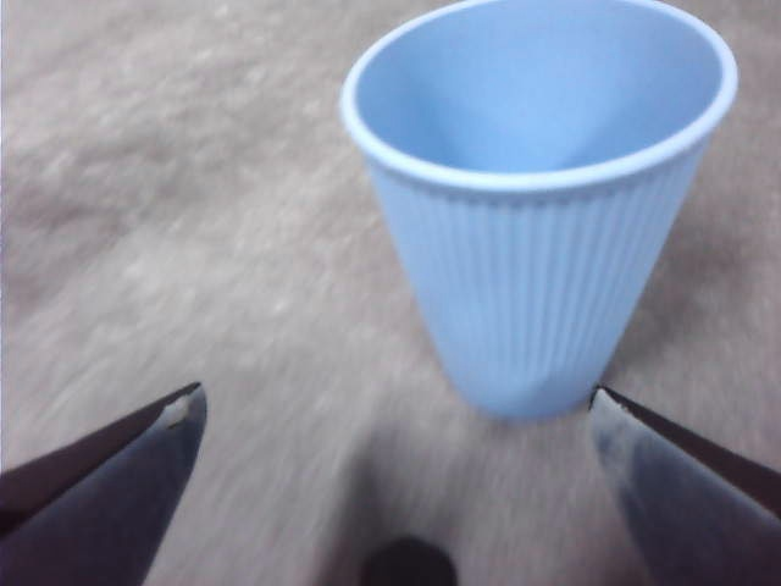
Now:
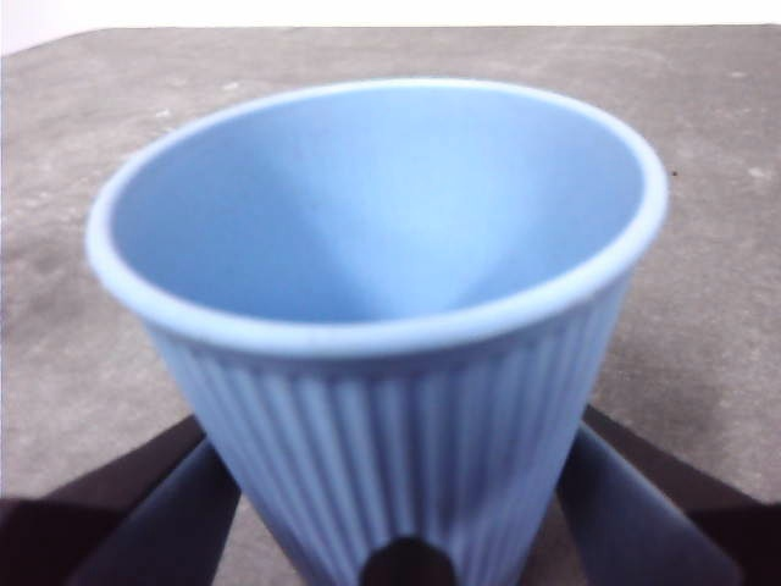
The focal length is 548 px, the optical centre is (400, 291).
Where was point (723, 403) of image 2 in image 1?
[743, 249]
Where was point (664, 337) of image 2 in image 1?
[699, 201]
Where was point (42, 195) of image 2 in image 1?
[135, 99]
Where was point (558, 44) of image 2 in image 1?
out of view
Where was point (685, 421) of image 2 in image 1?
[712, 263]
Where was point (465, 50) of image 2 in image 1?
out of view
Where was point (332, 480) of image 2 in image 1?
[500, 264]
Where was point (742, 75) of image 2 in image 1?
out of view
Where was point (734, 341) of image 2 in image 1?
[757, 202]
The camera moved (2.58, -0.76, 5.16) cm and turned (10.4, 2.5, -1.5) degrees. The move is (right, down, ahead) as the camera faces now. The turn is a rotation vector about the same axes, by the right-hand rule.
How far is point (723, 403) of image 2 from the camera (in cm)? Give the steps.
In image 1: (743, 249)
Lens distortion: small
Corrected for the turn = (743, 249) rotated by (-10.4, -2.5, 1.5) degrees = (712, 357)
Disparity in y = 357 - 403 = -46 px
Pixels from centre = 357 - 291 = 66 px
Depth = (focal length * move down - pixels from centre * move ahead) / disparity = (548 * (-0.76) - 66 * 5.16) / (-46) = (-416.48 - 340.56) / (-46) = -757.04 / (-46) = 16.5 cm
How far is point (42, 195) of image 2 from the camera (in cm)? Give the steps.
In image 1: (135, 99)
Lens distortion: small
Corrected for the turn = (135, 99) rotated by (-10.4, -2.5, 1.5) degrees = (122, 195)
Disparity in x = 122 - 42 = 80 px
Pixels from centre = 122 - 400 = -278 px
Depth = (focal length * move right - pixels from centre * move ahead) / disparity = (548 * 2.58 - (-278) * 5.16) / 80 = (1413.84 - (-1434.48)) / 80 = 2848.32 / 80 = 35.6 cm
